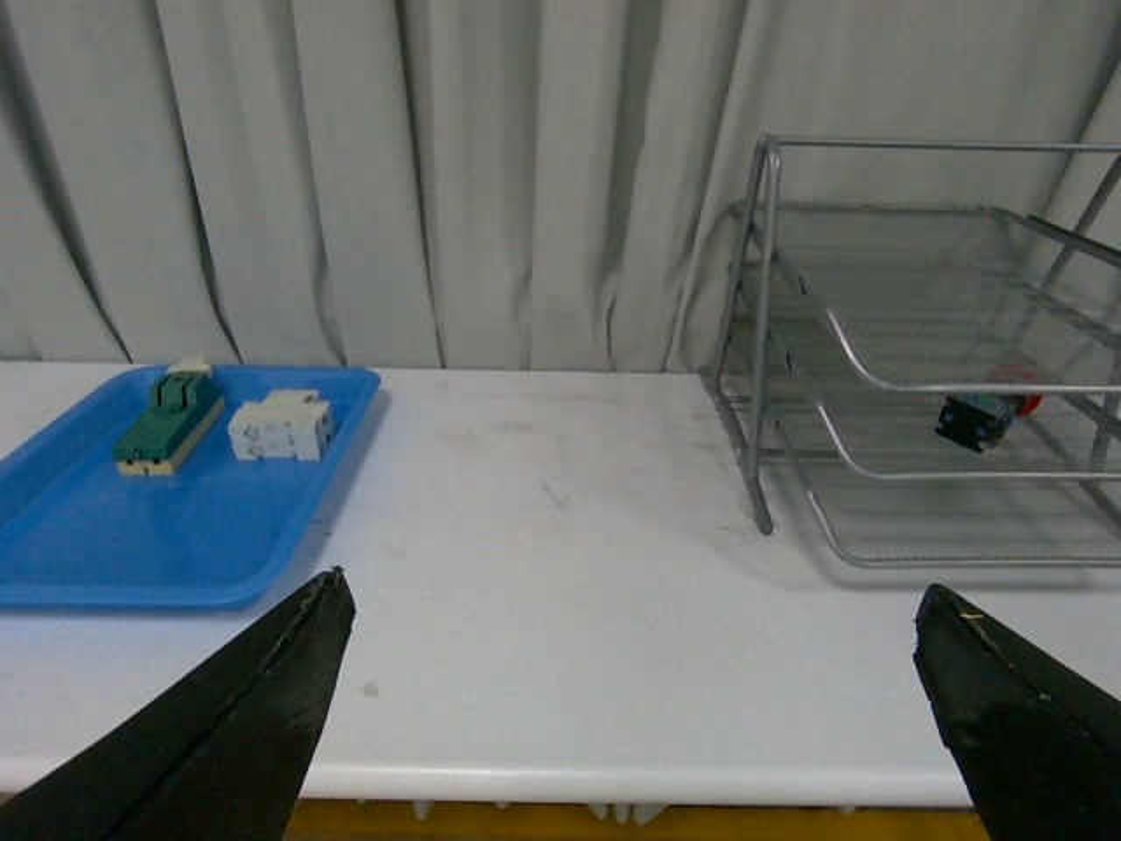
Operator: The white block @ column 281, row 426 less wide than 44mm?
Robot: nope
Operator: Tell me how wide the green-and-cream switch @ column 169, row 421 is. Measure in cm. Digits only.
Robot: 5.4
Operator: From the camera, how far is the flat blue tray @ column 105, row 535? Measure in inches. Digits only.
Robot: 20.2
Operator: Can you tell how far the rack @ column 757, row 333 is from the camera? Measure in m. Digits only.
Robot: 0.532
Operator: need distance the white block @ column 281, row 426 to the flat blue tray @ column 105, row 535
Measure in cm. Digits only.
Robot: 14.8
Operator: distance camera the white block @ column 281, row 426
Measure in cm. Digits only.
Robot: 58.2
